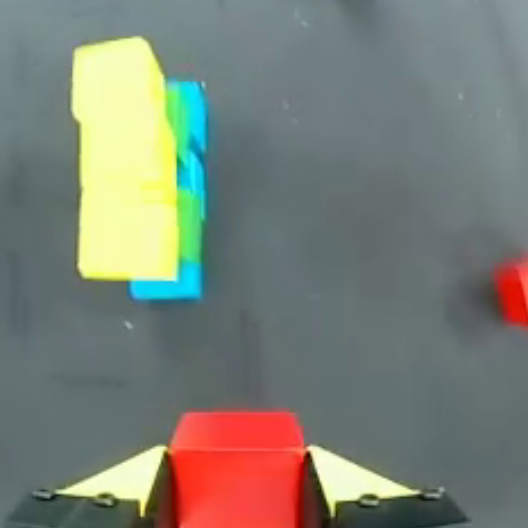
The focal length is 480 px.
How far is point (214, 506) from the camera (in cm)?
10.0
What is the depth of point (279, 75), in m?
0.256
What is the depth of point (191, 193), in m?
0.225
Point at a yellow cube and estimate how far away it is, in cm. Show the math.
Pixel: (125, 230)
Opposite edges: (80, 236), (175, 236)
Span in the image = 175 - 80 = 95 px
True span ~ 3.5 cm
Distance = focal length * true span / span in the image = 480 * 3.5 / 95 = 17.7 cm
